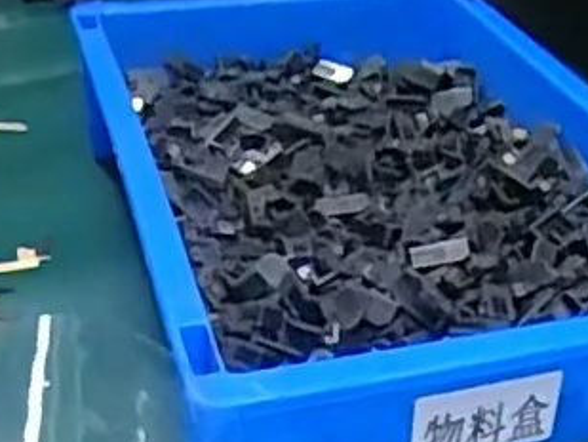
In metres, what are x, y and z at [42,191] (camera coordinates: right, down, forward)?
(-0.121, -0.014, 0.523)

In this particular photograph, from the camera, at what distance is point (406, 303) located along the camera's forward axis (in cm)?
36.1

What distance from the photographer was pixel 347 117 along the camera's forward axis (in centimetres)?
50.9

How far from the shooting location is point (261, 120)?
487 mm

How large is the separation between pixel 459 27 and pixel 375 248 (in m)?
0.192

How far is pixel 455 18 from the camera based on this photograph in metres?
0.544

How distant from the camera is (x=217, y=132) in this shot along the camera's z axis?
1.570 ft

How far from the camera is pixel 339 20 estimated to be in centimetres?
55.5

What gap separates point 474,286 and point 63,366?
0.653 ft

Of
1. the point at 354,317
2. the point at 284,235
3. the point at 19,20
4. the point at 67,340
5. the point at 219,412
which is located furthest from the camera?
the point at 19,20

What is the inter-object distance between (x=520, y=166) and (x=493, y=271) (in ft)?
0.276

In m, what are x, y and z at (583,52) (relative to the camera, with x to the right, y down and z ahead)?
(0.219, -0.127, 0.806)

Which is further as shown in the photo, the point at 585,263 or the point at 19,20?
the point at 19,20

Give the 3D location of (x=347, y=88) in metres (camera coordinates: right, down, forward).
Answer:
(0.027, -0.067, 0.547)

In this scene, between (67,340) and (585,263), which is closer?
(67,340)

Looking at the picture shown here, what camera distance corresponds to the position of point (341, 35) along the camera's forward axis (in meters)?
0.557

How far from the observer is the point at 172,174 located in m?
0.439

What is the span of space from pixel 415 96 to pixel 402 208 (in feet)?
0.391

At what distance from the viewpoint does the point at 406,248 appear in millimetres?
391

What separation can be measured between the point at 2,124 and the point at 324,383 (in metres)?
0.344

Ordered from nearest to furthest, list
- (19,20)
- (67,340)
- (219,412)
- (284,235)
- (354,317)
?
(67,340) < (219,412) < (354,317) < (284,235) < (19,20)

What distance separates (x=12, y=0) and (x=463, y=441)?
0.521 meters

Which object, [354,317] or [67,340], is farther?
[354,317]
